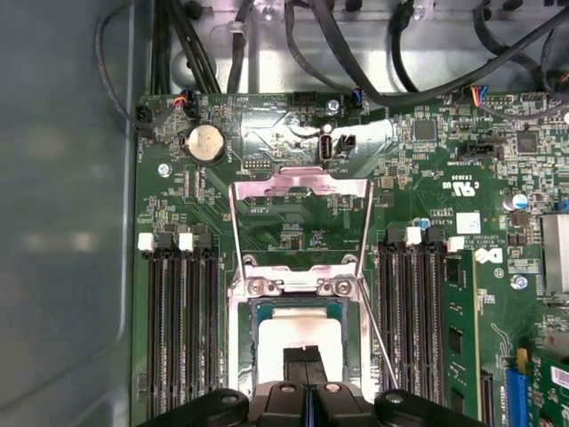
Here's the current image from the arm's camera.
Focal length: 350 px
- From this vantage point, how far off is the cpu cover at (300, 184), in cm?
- 19.1 cm
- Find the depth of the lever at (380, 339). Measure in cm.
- 18.7 cm
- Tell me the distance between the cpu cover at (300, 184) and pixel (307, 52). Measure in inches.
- 3.4 in
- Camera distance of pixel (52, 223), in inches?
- 5.1 in
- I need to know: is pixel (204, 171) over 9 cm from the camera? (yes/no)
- Yes
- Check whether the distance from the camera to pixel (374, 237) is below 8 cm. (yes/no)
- No
